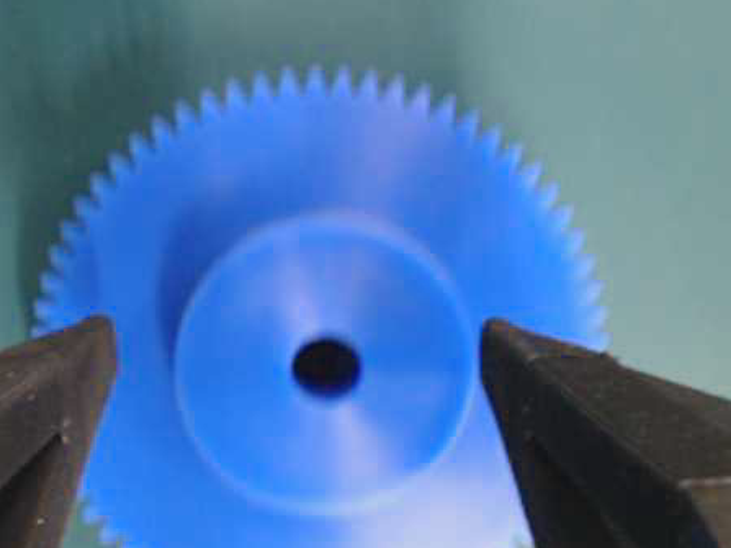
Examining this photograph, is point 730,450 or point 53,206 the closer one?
point 730,450

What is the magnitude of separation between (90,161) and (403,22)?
62mm

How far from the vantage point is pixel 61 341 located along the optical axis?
14.6 centimetres

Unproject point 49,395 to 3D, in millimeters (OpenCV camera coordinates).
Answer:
(-41, 16, 134)

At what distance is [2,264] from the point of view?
0.599ft

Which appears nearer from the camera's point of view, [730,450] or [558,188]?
[730,450]

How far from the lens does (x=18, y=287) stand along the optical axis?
182 mm

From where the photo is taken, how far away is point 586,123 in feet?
0.635

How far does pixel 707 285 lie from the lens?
0.194 m

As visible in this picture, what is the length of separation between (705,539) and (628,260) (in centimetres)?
10.5

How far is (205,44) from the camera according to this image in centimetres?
18.8

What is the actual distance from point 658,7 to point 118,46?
100 mm

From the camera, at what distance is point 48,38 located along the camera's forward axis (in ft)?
0.611

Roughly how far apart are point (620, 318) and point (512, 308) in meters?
0.028

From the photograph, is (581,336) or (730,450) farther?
(581,336)

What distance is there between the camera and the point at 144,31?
188 millimetres

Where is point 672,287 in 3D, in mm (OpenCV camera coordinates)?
(57, 2, 193)

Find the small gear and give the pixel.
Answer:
[321, 373]
